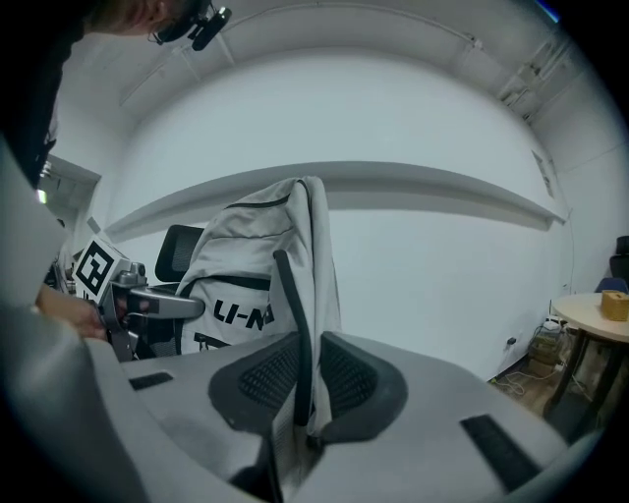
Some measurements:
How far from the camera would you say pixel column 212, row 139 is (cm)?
about 58.7 cm
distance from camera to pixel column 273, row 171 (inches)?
about 22.3 in
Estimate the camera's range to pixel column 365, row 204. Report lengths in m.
about 0.630 m
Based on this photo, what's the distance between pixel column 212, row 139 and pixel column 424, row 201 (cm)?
about 112.8 cm
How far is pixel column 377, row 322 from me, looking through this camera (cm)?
about 58.1 cm
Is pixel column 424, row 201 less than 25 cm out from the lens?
no
